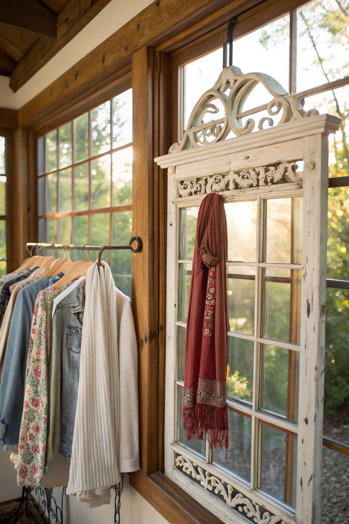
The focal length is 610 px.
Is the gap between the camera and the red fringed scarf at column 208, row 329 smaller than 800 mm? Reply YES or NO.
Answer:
NO
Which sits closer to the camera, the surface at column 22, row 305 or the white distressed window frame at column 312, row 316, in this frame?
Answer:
the white distressed window frame at column 312, row 316
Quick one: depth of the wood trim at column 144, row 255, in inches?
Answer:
~92.0 in
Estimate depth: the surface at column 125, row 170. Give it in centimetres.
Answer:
~266.9 cm
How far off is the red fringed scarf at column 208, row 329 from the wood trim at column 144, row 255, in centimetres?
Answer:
~49.5 cm
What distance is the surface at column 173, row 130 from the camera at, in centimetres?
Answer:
~233.8 cm
